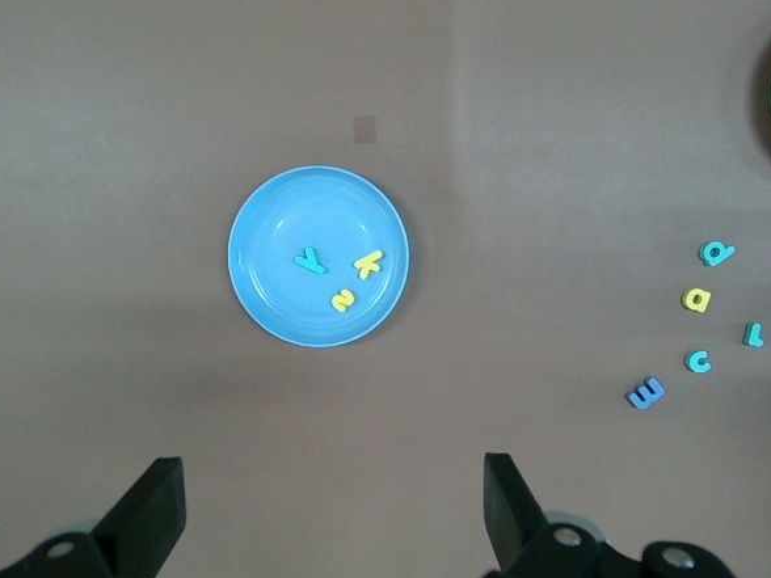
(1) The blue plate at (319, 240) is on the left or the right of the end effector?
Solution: left
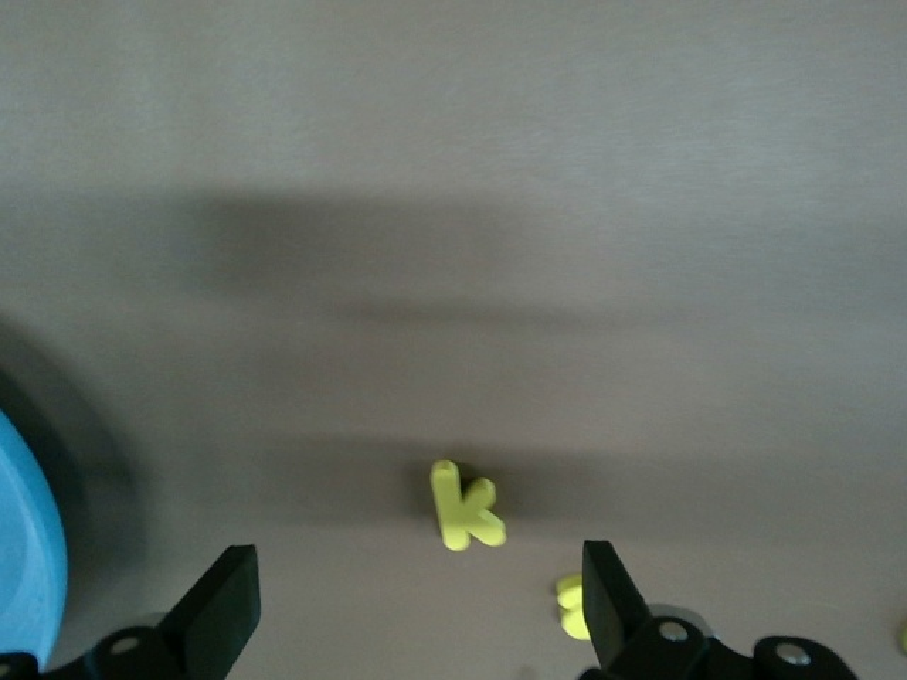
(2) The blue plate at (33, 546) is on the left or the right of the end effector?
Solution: left
